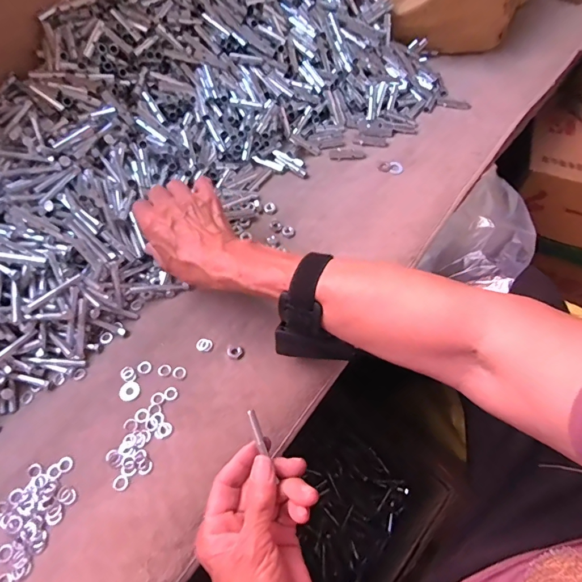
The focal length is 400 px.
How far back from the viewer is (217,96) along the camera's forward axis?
50.5 centimetres

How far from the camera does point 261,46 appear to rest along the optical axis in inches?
20.44

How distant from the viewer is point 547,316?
0.783 ft

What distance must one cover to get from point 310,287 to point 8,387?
0.291 m

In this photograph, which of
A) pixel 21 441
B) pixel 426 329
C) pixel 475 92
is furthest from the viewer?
pixel 475 92

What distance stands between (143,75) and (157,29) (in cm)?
5.8

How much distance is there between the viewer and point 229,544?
277 millimetres

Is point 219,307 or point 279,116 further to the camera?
point 279,116

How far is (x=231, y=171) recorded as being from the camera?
487mm

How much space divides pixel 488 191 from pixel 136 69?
0.473 metres

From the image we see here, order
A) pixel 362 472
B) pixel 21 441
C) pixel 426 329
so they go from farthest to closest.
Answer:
1. pixel 362 472
2. pixel 21 441
3. pixel 426 329

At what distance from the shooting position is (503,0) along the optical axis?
57.1 centimetres

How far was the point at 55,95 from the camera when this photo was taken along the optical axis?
18.10 inches

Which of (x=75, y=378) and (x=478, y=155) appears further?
(x=478, y=155)

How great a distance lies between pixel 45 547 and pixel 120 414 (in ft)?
0.352

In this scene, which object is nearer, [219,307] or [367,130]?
[219,307]

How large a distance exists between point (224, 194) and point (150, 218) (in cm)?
13.1

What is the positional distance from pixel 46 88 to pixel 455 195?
0.489 metres

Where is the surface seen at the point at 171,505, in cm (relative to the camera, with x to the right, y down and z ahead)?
(-9.8, 17.5, 32.8)

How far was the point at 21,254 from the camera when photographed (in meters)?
0.378

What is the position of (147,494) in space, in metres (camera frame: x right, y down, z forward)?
(-0.118, 0.168, 0.330)

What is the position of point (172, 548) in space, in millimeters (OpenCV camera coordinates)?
(-93, 202, 315)

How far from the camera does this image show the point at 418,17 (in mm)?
550
